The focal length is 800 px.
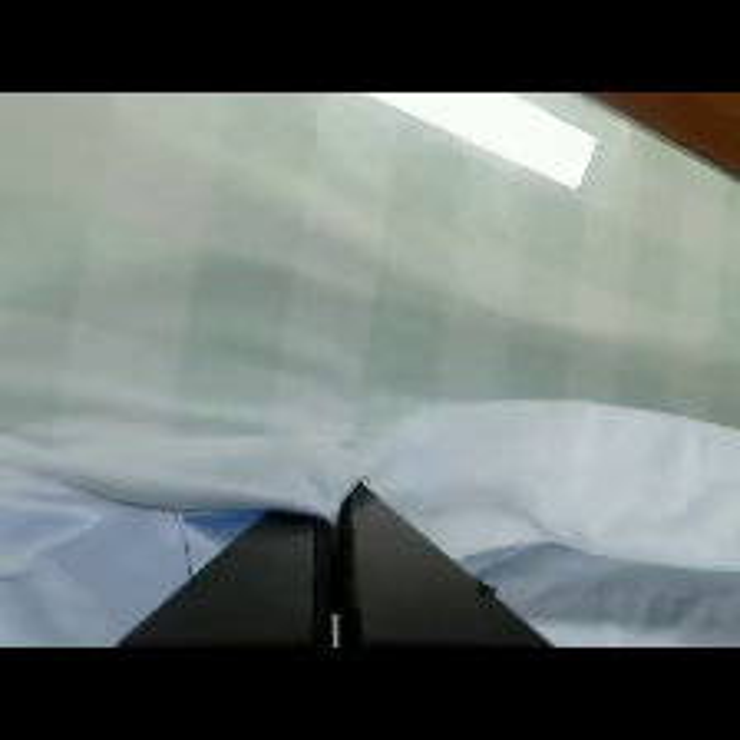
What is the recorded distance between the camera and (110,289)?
274 millimetres

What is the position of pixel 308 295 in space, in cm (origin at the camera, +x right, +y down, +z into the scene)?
(-1.4, -3.5, 31.5)

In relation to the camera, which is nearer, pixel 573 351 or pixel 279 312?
pixel 279 312

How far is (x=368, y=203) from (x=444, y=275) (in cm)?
4.8

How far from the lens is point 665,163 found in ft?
1.431

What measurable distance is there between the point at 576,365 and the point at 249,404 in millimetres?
177

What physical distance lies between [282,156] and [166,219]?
0.056 meters

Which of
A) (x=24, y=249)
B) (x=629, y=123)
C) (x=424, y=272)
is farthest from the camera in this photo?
(x=629, y=123)

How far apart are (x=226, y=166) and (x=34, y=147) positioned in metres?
0.068

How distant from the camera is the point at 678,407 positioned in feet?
1.418

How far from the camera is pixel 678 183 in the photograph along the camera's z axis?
1.447 feet

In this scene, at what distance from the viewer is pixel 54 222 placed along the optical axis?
0.265 m

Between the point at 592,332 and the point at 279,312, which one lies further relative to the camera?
the point at 592,332

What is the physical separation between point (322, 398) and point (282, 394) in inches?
0.70

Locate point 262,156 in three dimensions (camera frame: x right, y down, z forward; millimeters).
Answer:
(-32, -87, 307)

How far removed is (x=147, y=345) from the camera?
280 mm

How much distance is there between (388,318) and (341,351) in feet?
0.089

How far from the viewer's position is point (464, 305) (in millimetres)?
356

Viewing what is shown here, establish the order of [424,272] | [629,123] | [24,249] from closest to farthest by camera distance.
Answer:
[24,249], [424,272], [629,123]

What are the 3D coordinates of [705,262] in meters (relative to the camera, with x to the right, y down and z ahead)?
(0.205, -0.068, 0.451)

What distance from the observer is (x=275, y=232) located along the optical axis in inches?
12.14

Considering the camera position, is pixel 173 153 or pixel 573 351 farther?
pixel 573 351

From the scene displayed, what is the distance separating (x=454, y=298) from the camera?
353 millimetres
